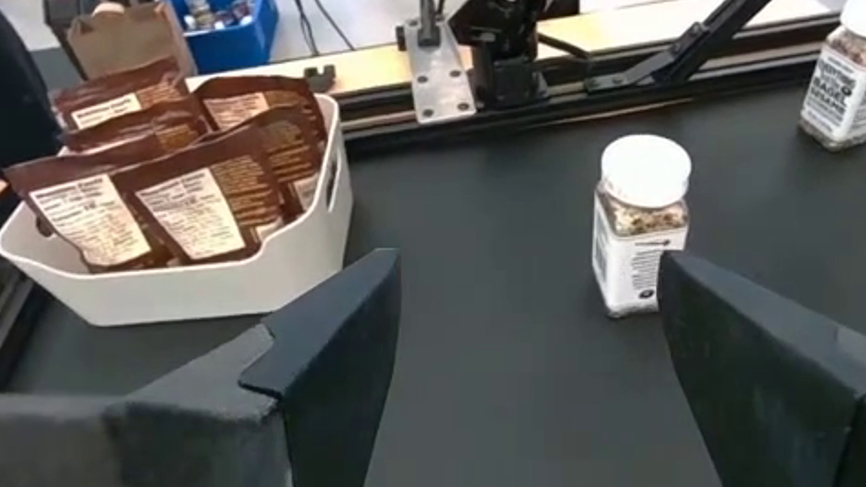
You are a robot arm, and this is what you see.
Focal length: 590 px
If the robot finishes with the white lid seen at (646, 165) and moves on to the jar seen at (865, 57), is its sideways motion in the image to the left or right?
right
A horizontal line sweeps down the photo from the top edge. Which of the white lid or the jar does it touch first?
the jar
If a strip of tape covers one side edge of the picture far enough to hide the jar but not the white lid, which edge is it on: left or right?
right
Were the photo printed and hung upside down on a wall, which of the white lid or the jar would be seen nearer the ceiling?
the white lid
